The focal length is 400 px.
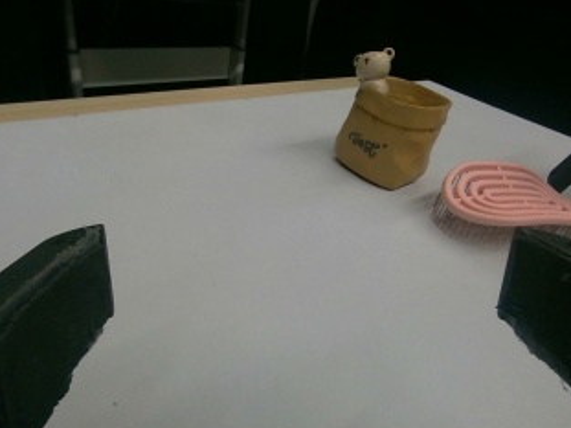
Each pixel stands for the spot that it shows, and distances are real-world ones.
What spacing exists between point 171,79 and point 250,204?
1677mm

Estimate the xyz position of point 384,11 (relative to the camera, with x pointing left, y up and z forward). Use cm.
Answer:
(-37.8, 77.2, 152.9)

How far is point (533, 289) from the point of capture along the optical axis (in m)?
0.079

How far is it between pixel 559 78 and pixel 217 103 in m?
1.063

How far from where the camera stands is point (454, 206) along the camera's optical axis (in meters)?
0.299

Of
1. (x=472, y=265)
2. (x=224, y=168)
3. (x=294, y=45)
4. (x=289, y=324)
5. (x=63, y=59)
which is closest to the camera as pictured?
(x=289, y=324)

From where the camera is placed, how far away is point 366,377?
195mm

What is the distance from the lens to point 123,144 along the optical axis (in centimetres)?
34.4

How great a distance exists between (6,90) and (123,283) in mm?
1277

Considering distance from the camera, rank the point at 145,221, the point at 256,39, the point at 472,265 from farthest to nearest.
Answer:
the point at 256,39, the point at 472,265, the point at 145,221

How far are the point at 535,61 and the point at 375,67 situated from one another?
3.529ft

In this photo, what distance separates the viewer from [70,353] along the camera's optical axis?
7.0cm

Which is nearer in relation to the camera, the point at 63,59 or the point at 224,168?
the point at 224,168

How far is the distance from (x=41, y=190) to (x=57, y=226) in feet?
0.148

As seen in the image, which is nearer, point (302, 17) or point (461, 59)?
point (461, 59)

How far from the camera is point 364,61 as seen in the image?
327 millimetres

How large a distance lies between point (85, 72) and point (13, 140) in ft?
4.699

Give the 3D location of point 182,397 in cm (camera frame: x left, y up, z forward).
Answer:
(4.4, -7.9, 16.9)

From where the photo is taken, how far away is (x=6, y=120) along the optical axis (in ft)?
1.149

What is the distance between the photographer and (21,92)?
1191 millimetres

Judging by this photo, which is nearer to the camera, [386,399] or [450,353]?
[386,399]

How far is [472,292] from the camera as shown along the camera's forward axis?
0.862ft

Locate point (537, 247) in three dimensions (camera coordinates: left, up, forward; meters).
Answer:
(-0.048, -0.006, 0.078)
